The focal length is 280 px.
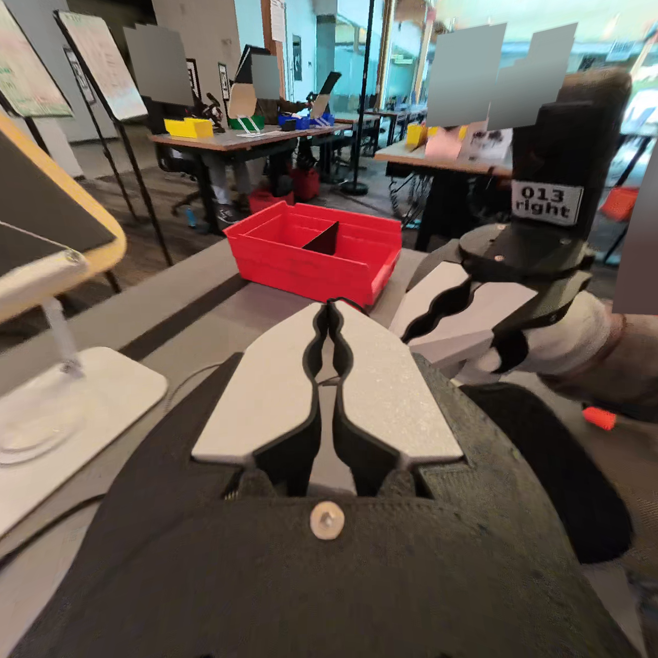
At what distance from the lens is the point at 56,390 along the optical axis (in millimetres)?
342

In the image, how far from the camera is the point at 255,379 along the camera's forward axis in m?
0.083

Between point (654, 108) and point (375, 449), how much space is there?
7.095m

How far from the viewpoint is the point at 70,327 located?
0.444 metres

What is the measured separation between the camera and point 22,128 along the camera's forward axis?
303.9 cm

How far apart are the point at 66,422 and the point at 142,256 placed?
2.294 meters

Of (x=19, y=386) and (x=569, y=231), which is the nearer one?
(x=569, y=231)

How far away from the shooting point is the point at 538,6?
14.494 feet

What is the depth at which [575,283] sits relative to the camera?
0.155m

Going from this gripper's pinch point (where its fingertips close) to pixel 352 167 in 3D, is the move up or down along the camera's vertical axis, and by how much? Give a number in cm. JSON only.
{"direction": "up", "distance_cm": 267.3}

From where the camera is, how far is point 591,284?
2.100 m

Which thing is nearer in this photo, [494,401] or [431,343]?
[431,343]

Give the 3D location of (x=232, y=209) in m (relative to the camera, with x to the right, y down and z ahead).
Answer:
(-0.988, -1.223, 2.826)

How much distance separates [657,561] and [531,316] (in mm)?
1104

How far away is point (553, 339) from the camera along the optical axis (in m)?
0.188

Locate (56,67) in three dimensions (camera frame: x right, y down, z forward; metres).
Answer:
(-4.337, -4.168, 4.397)

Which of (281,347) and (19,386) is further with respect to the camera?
(19,386)

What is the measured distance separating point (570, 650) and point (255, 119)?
334.8 cm

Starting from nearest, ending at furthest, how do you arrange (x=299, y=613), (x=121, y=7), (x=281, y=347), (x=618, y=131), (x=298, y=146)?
(x=299, y=613), (x=281, y=347), (x=618, y=131), (x=298, y=146), (x=121, y=7)

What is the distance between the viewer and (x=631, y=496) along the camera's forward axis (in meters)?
0.962

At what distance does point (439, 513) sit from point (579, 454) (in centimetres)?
36.2

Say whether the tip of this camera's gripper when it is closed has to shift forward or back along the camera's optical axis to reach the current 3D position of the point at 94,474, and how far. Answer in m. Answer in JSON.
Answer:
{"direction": "forward", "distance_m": 0.136}

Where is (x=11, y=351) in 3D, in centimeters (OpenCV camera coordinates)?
(-46.1, 3.2, 40.1)

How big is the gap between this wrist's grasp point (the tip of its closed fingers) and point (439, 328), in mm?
63

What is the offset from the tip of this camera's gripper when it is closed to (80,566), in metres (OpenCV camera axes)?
(-0.042, 0.051, -0.096)

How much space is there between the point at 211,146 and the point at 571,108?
2347 millimetres

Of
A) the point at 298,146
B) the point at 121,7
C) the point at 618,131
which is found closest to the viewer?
the point at 618,131
